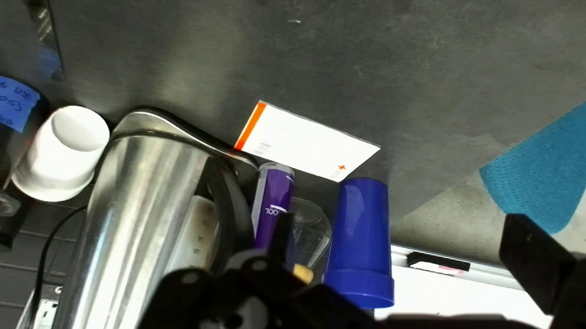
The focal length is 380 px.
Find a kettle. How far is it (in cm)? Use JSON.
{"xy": [146, 216], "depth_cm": 38.1}
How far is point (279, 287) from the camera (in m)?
0.10
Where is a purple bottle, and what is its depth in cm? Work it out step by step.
Pixel: (274, 201)
Opposite edges: (253, 203), (288, 209)
Size in pixels = √((288 − 253)² + (209 − 203)²) = 36 px
Physical size ≈ 4.2 cm
Distance = focal length × physical size / size in pixels = 380 × 4.2 / 36 = 44.3 cm
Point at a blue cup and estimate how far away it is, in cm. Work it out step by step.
Pixel: (361, 231)
Opposite edges: (330, 246), (389, 242)
Size in pixels = √((389 − 330)² + (246 − 242)²) = 59 px
Physical size ≈ 7.1 cm
Distance = focal length × physical size / size in pixels = 380 × 7.1 / 59 = 45.7 cm
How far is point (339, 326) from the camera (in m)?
0.08
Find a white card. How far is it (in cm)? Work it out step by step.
Pixel: (309, 141)
Opposite edges: (245, 123), (358, 167)
Size in pixels = √((358 − 245)² + (167 − 123)²) = 121 px
Physical size ≈ 14.3 cm
Distance = focal length × physical size / size in pixels = 380 × 14.3 / 121 = 44.9 cm
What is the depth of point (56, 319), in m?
0.36
